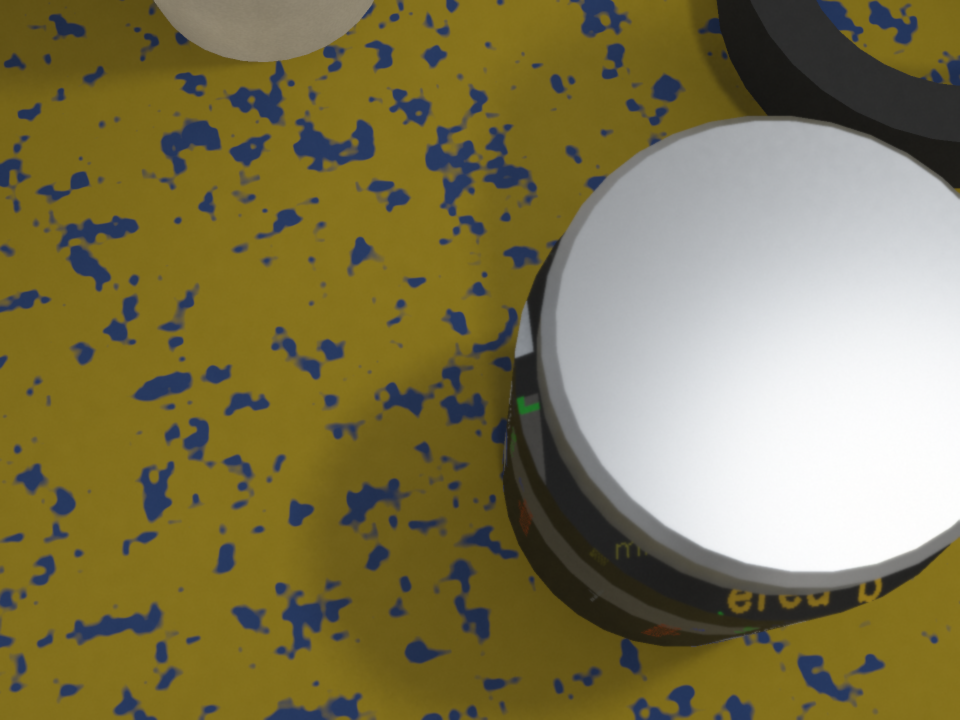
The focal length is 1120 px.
- the depth at the jar at 741,384?
- Depth: 0.154 meters.
- What's the depth of point 853,615 in this frame?
- Close to 0.250 meters.
- Depth to point 337,381, please.
- 0.265 meters from the camera.
- How far is point 396,342 from where the picture was taken?
- About 0.268 meters.
- I need to know which of point 502,59 and point 889,292 is farther from the camera.
- The farther one is point 502,59.
- From where this photo was taken, how far away is point 919,366?
- It's roughly 0.155 meters from the lens.
- Estimate depth: point 716,442.
- The depth is 0.152 meters.
